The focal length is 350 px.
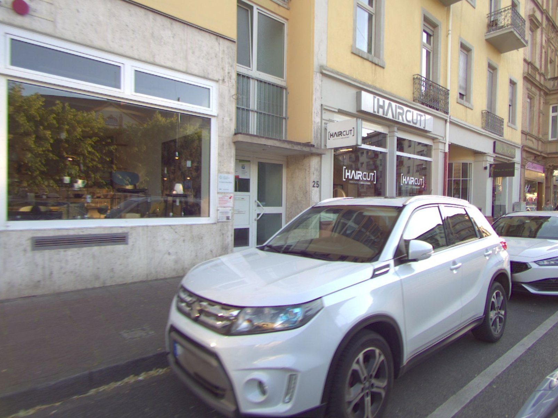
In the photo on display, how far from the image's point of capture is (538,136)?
20371mm

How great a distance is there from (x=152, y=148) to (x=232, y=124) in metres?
3.59

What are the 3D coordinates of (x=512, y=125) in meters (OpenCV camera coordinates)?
(11.72, -4.03, 17.31)

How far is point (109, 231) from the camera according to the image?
211 inches

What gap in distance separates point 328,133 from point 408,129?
4266mm

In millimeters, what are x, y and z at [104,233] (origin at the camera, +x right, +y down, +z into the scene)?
(-2673, 357, 5301)

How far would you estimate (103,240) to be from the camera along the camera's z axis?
17.4 feet

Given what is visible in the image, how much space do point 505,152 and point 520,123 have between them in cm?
260

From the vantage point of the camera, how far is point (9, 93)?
15.0ft

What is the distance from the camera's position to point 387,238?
16.1 feet

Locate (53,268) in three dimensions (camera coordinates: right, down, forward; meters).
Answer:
(-3.19, 0.81, 4.91)

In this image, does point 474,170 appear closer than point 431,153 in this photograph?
No

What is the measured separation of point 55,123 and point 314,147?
1018cm

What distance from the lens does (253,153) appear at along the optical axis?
815 cm

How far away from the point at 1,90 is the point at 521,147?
2168cm

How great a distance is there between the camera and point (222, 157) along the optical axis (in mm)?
6627

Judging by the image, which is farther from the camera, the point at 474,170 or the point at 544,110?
the point at 544,110

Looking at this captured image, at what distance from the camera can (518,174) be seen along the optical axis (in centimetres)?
1820

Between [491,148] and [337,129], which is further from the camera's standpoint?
[491,148]

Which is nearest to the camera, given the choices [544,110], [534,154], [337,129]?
[337,129]

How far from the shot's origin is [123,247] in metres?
5.51

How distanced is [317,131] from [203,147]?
2847 millimetres

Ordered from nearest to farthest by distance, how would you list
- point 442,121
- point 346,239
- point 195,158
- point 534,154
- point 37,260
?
point 346,239, point 37,260, point 195,158, point 442,121, point 534,154
